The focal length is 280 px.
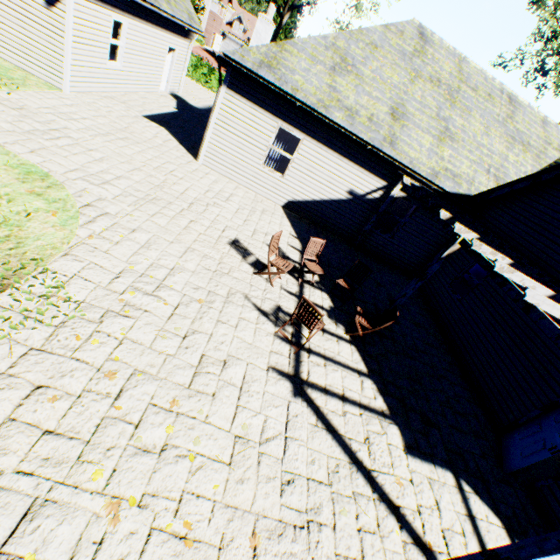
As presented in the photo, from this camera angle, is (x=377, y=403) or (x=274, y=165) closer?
(x=377, y=403)

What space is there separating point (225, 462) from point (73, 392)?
200 cm

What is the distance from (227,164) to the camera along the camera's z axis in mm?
10445

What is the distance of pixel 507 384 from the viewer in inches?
273

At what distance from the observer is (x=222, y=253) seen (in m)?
6.85

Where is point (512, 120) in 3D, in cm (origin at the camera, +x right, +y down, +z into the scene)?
(1000, -687, 1205)

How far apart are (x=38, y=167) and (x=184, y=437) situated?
21.2ft

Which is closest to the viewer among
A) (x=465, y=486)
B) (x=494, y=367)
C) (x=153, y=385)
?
(x=153, y=385)

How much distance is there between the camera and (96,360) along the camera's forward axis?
145 inches

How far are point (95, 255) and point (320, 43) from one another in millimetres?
10176

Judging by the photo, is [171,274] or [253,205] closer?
[171,274]

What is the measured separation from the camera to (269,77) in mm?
8711

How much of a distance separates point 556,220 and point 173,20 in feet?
55.7

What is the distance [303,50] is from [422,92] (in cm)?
487

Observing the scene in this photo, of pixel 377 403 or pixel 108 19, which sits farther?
pixel 108 19

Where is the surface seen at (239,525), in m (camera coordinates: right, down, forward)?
(-0.45, 2.72, 3.10)

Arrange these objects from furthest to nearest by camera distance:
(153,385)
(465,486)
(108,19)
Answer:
(108,19)
(465,486)
(153,385)

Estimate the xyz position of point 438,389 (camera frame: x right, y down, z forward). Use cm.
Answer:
(387, 267, 682)

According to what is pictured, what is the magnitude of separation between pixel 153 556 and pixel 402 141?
1176 cm

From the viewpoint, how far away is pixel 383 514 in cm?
394

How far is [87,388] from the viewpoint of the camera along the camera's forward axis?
340 cm

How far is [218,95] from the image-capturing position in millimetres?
9297

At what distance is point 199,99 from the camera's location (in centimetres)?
1931
